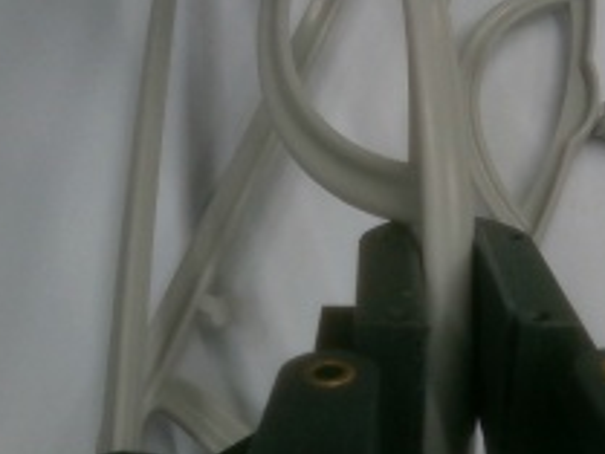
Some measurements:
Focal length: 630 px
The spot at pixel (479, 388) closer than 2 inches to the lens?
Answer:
No.
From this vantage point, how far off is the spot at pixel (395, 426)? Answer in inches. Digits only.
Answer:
2.9
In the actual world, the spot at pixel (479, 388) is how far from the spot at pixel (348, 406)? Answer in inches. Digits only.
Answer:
1.1
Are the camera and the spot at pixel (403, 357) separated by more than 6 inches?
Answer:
No.
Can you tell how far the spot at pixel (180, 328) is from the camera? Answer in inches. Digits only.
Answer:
7.0
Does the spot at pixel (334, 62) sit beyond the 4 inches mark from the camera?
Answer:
Yes.
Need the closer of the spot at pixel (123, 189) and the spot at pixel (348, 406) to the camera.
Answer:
spot at pixel (348, 406)
